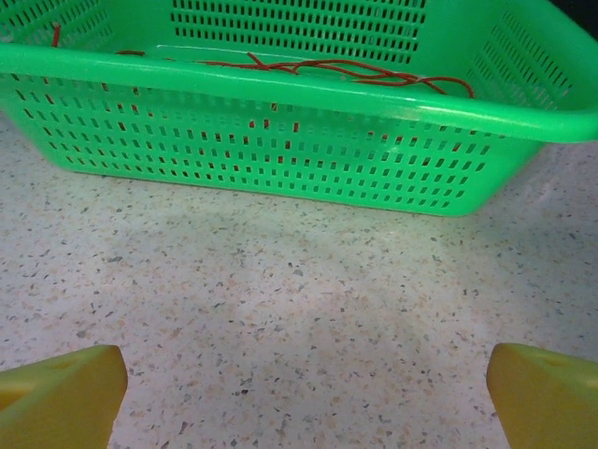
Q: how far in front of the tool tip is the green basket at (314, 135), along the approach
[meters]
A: Approx. 0.116 meters.
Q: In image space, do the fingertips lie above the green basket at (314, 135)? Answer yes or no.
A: No.
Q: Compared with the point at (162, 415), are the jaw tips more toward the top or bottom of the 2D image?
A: Top.
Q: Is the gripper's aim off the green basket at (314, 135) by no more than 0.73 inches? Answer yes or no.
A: No.
